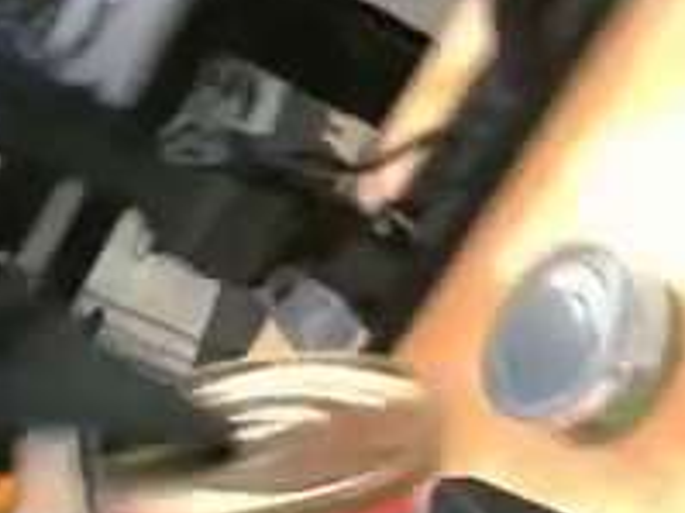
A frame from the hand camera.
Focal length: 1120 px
**From where the camera stands, is the point at (528,15) or the point at (593,463) closer?**
The point at (593,463)

**Please report the distance between the lens and the point at (311,184). I need it in inches.**
About 25.9 inches

**How much is the distance from the point at (528,15) to the point at (514,421) (inches)?**
About 9.6 inches

**Estimate the distance from the camera to the point at (373,215). I need it in inches.**
About 27.6 inches

**How far is the point at (373,215) away from the point at (215,101) (inches)?**
About 12.3 inches

**what is distance of the point at (215,101) to the camera
I need it in inches.**
About 38.1 inches

